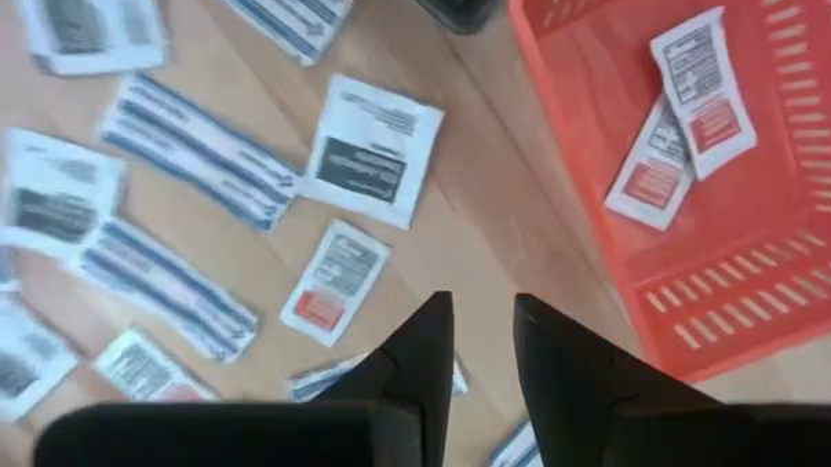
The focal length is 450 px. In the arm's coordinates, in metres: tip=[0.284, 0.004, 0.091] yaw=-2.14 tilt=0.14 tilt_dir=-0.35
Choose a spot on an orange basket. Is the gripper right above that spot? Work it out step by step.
Orange basket: pixel (772, 190)
Spot straight below the gripper: (472, 225)
Gap right in the picture ≈ 0.131 m
Gap up in the picture ≈ 0.018 m
Picture right, in the arm's axes = (cos(yaw), sin(yaw)) = (cos(-2.14), sin(-2.14)) = (-0.539, -0.842)
Picture up, in the arm's axes = (-sin(yaw), cos(yaw)) = (0.842, -0.539)
Move = gap right · picture right + gap up · picture up = 0.131 · (-0.539, -0.842) + 0.018 · (0.842, -0.539) = (-0.055, -0.120) m
New position = tip + move = (0.284, 0.004) + (-0.055, -0.120) = (0.229, -0.116) m
Length of the move = √((-0.055)² + (-0.120)²) = 0.132 m
Lined up (within 0.02 m)? 0.132 ≥ 0.02, so no
